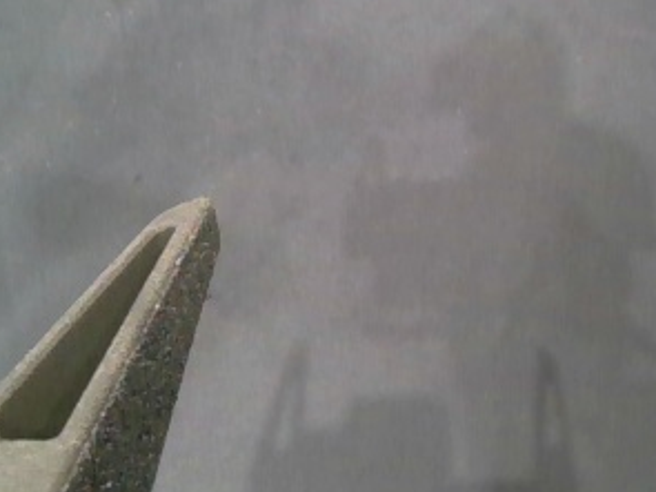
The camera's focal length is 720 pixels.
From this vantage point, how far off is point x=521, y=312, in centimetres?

29.4cm

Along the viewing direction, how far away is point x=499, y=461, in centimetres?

28.5cm

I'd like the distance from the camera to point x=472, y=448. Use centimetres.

28.6cm

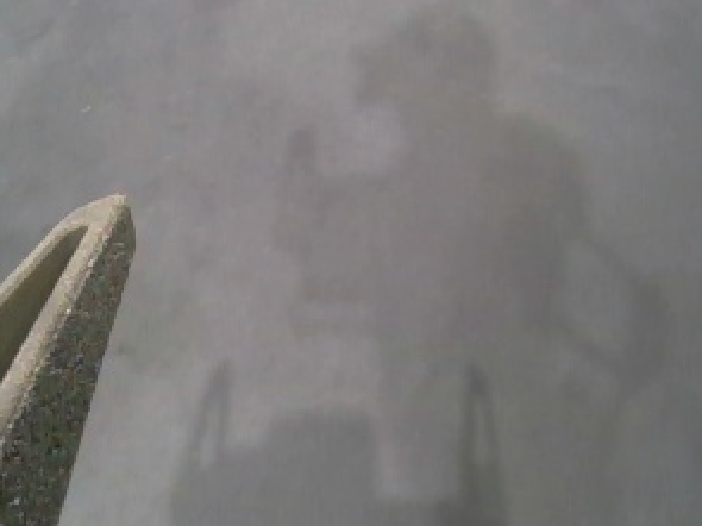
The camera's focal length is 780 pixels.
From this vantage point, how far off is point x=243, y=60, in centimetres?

33.0cm

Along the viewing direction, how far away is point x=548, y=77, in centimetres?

33.7cm

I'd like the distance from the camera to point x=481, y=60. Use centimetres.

33.7cm

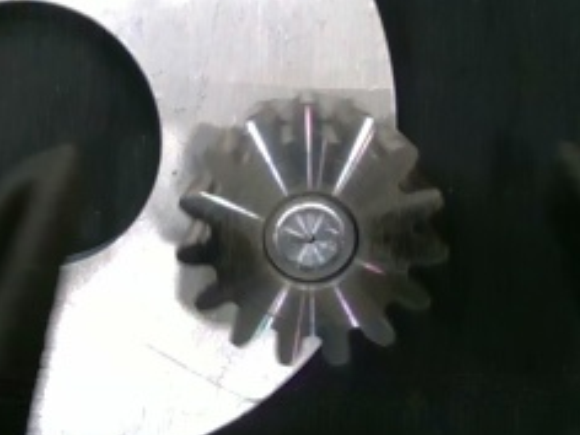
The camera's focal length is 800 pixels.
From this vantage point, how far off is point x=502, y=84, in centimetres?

15.4cm

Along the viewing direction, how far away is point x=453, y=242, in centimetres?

16.1cm

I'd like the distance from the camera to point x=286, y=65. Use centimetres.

14.5cm

